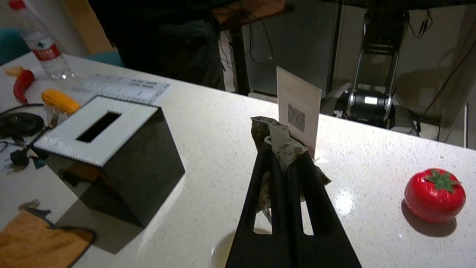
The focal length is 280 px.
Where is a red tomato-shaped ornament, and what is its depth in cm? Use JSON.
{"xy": [433, 193], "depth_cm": 38.9}
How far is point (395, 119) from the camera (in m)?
1.51
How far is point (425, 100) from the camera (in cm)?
164.6
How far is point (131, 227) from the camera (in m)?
0.46
